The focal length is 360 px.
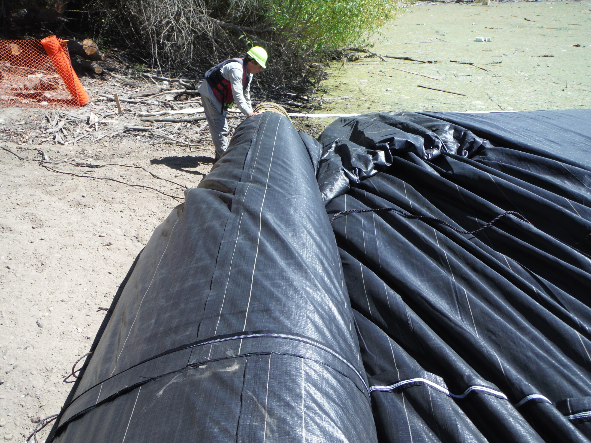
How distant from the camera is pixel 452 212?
6.95 feet

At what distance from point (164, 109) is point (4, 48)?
2.68m

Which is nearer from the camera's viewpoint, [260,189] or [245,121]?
[260,189]

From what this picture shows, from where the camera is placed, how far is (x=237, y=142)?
8.60ft

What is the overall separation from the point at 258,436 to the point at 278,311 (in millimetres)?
374

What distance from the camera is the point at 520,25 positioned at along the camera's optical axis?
42.6 ft

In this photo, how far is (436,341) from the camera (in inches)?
54.2

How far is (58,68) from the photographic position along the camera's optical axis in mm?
5645

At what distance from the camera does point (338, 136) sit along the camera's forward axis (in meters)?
3.10

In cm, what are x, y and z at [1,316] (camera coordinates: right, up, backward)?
(-186, -60, -224)

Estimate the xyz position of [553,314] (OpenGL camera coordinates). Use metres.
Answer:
(1.10, -0.40, -1.51)

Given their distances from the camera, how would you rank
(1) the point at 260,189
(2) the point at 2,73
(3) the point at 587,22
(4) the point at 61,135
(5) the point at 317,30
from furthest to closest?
(3) the point at 587,22
(5) the point at 317,30
(2) the point at 2,73
(4) the point at 61,135
(1) the point at 260,189

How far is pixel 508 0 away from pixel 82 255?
23.0 meters

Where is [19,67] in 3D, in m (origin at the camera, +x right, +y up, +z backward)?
(-4.51, 2.52, -5.80)

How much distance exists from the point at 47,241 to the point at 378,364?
2777 mm

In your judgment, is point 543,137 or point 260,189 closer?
point 260,189

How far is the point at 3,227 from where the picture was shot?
289 centimetres

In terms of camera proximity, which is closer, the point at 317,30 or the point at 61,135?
the point at 61,135

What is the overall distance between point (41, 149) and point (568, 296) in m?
5.17

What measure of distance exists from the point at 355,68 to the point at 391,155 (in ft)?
23.6

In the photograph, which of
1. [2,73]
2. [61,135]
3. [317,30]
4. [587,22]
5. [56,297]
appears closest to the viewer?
[56,297]

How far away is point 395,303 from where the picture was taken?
60.4 inches

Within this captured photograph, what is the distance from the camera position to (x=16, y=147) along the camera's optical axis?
4.22m
